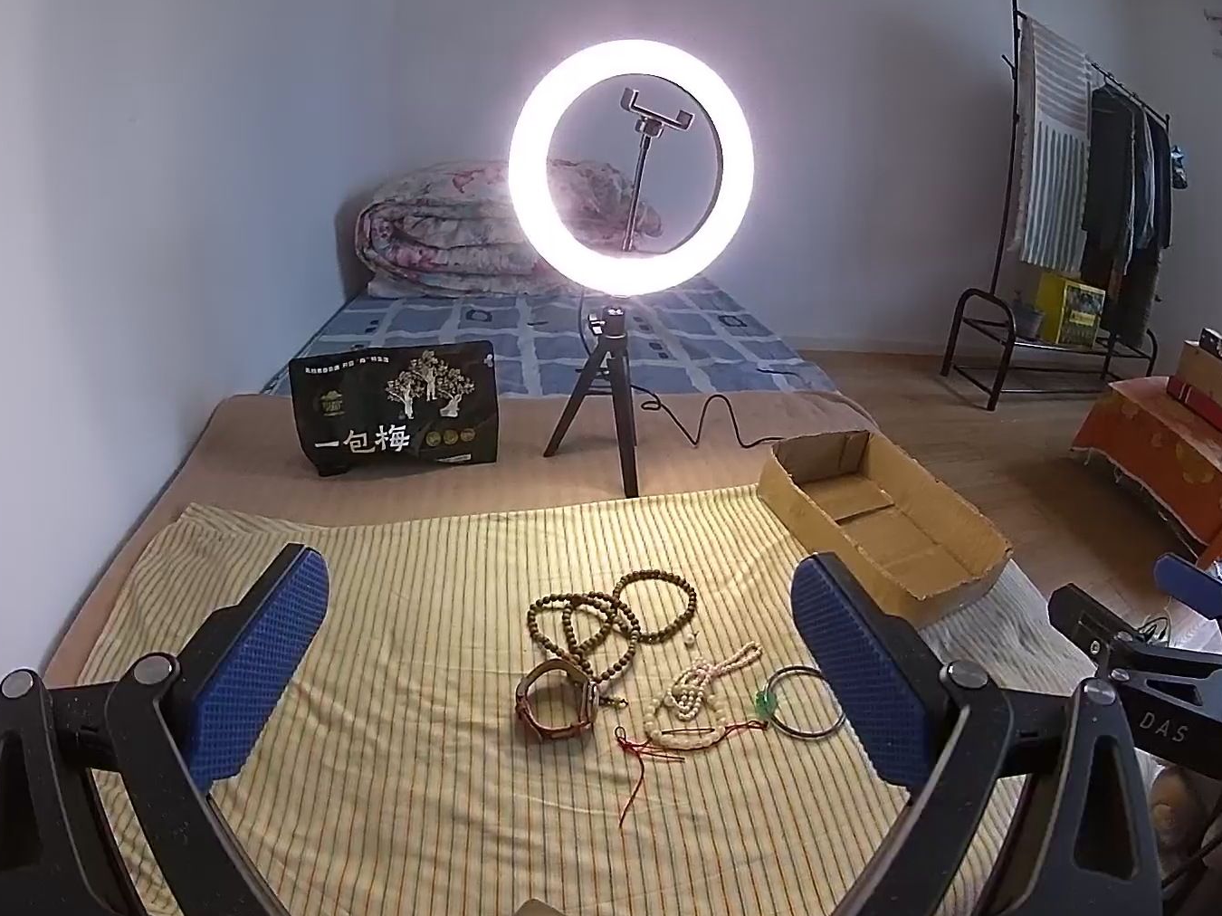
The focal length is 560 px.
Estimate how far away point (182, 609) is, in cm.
39.1
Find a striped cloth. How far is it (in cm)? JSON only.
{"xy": [394, 801], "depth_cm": 27.6}
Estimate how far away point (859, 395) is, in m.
1.66
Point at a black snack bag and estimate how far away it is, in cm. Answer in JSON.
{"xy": [394, 400], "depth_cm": 60.3}
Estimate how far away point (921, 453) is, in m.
1.31
